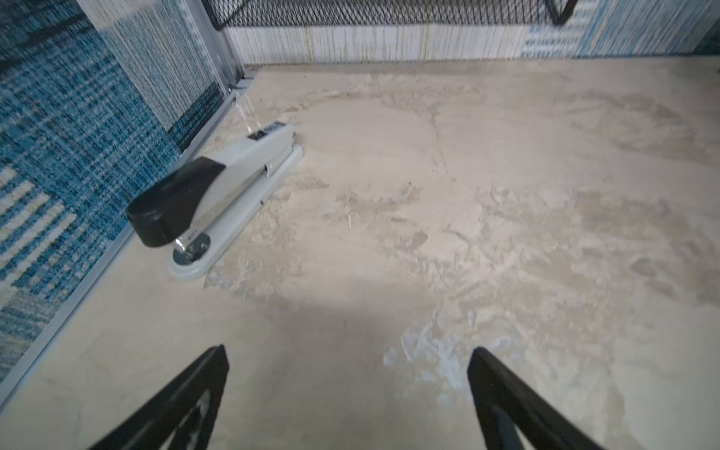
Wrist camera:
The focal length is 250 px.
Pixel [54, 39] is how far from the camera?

0.221 m.

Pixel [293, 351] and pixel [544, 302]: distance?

0.159 m.

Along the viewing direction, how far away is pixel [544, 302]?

0.157 m.

